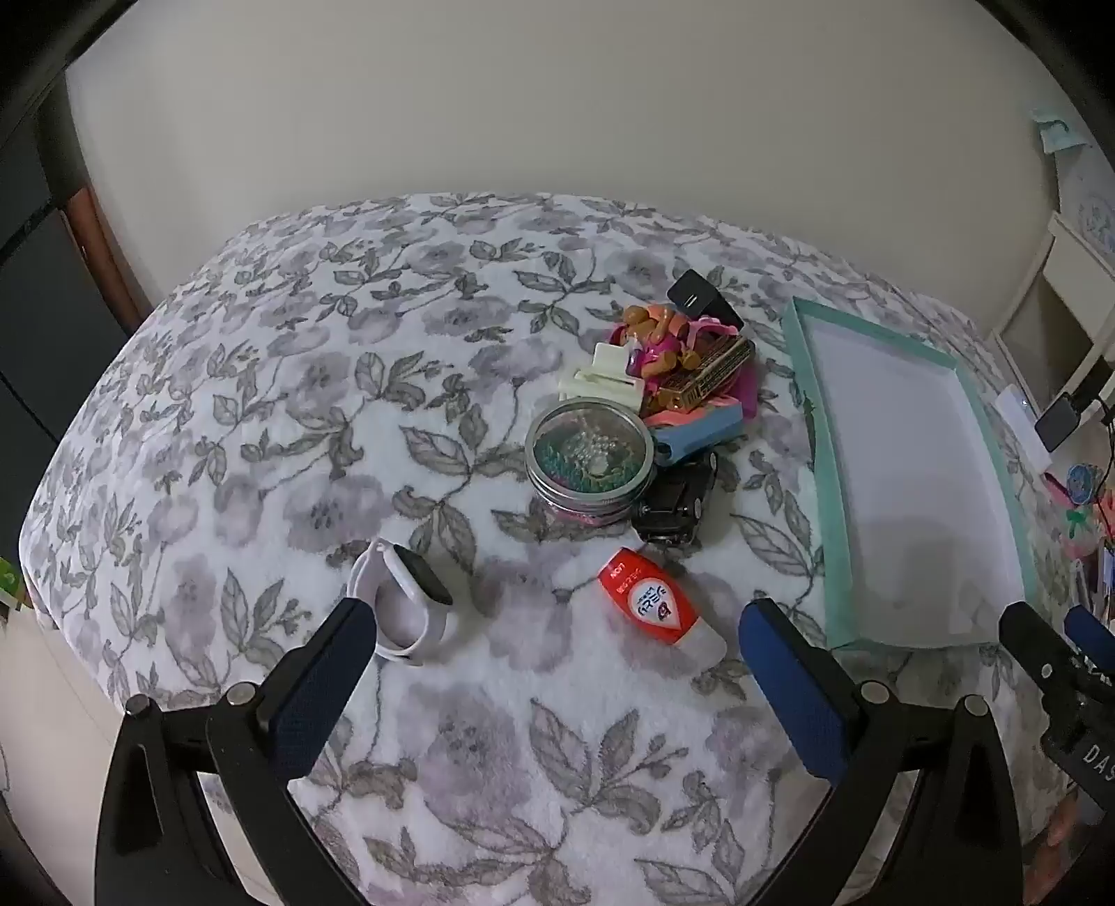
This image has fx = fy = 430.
Planning a pinch grasp: is the round tin at 590,451 narrower than the 20 cm finger gap? True or false?
Answer:
true
Ranking the red glue bottle at 633,580 and the floral blanket at 346,378 by distance from the camera, which comes out farther?
Answer:
floral blanket
Give me the range from the camera to the round tin at 590,451. Answer in cm. Just the number.
Answer:
23.1
